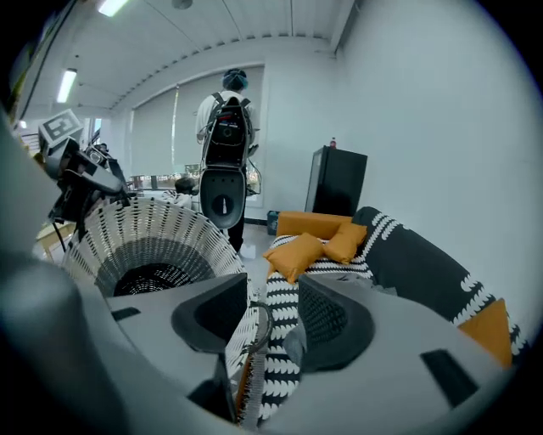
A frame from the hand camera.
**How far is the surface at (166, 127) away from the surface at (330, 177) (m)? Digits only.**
2.89

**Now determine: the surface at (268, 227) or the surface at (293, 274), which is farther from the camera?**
surface at (268, 227)

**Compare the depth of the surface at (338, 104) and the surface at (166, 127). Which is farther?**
surface at (166, 127)

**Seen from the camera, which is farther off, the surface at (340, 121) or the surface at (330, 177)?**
surface at (340, 121)

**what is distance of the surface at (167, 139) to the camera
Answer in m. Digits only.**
1.81

